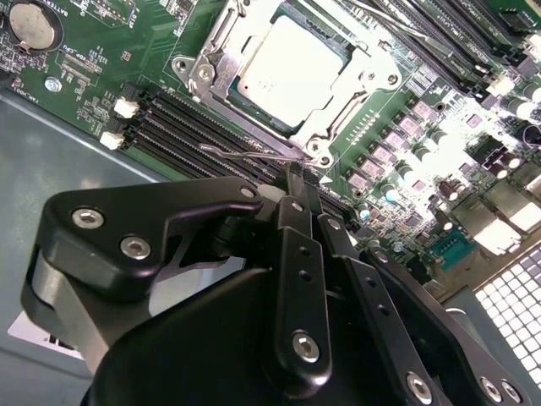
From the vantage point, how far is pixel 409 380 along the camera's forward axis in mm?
66

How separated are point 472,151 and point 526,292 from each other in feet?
0.27

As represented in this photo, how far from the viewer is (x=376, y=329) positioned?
0.251 feet

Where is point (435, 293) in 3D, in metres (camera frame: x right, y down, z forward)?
(0.109, 0.061, 0.218)

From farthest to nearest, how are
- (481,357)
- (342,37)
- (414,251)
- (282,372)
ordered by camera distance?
(414,251)
(342,37)
(481,357)
(282,372)

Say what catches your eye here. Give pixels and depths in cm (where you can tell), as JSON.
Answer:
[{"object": "cpu cover", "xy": [337, 114], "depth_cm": 17.8}, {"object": "thin wire locking lever", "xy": [245, 155]}]

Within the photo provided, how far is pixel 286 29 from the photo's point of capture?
0.15 meters

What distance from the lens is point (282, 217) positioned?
0.365ft

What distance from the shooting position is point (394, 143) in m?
0.18

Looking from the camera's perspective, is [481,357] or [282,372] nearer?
[282,372]

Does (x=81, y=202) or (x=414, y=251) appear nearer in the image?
(x=81, y=202)

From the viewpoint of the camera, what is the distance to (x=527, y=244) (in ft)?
0.61

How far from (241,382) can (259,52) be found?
0.14m

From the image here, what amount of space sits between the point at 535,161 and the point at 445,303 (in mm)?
100

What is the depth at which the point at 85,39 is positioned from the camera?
0.16m

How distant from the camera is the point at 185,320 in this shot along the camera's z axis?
6.7 cm

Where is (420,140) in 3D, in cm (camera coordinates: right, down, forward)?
(8.7, -3.4, 19.1)

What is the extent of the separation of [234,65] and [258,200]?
0.08m
